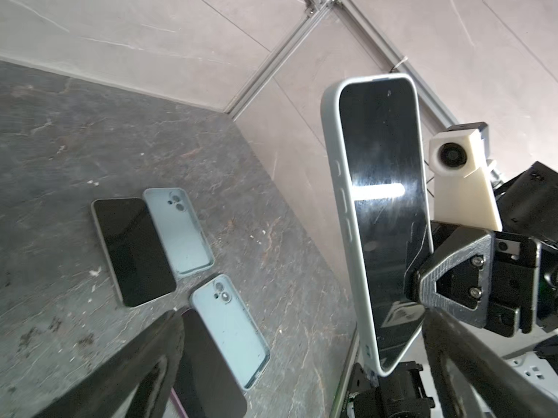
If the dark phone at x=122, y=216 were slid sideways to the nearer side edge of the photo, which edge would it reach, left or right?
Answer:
left
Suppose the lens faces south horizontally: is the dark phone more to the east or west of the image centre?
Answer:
east
